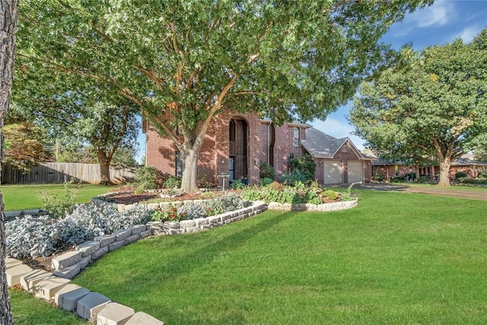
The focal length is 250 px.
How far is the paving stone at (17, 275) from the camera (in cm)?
331.4
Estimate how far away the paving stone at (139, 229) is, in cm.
571.9
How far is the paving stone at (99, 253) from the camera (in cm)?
458.6
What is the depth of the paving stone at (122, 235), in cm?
527.9
